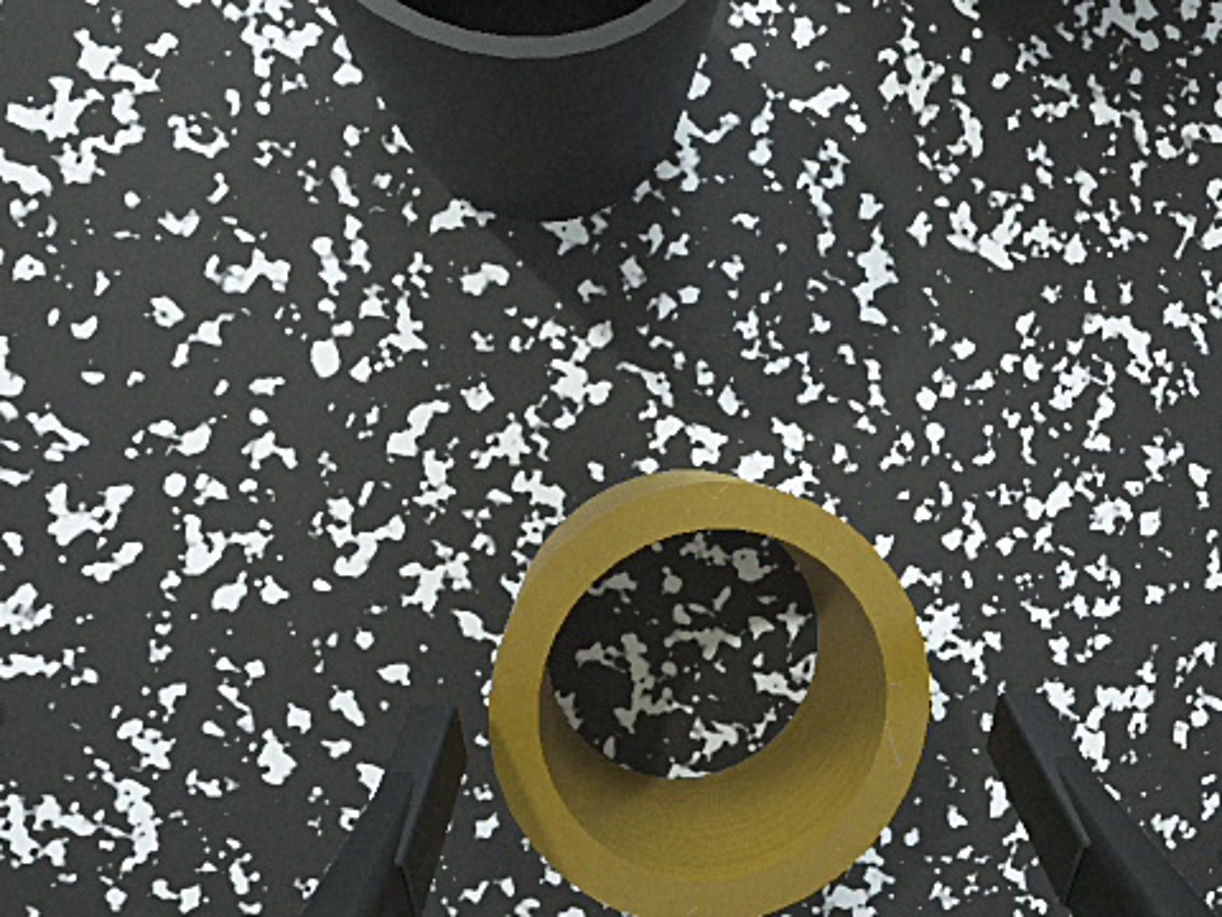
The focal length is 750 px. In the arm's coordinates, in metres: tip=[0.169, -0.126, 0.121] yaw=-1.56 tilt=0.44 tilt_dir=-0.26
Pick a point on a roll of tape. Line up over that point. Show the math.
Roll of tape: pixel (749, 806)
Spot straight below the gripper: (683, 641)
Offset right in the picture ≈ 0.013 m
Offset up in the picture ≈ -0.036 m
Picture right, in the arm's axes = (cos(yaw), sin(yaw)) = (cos(-1.56), sin(-1.56)) = (0.011, -1.000)
Picture up, in the arm's axes = (-sin(yaw), cos(yaw)) = (1.000, 0.011)
Move = offset right * picture right + offset up * picture up = 0.013 * (0.011, -1.000) + (-0.036) * (1.000, 0.011) = (-0.036, -0.013) m
Target = tip + move = (0.169, -0.126) + (-0.036, -0.013) = (0.133, -0.139) m
Length of the move = sqrt((-0.036)^2 + (-0.013)^2) = 0.038 m
Lined up before moving (within 0.02 m)? 0.038 >= 0.02, so no
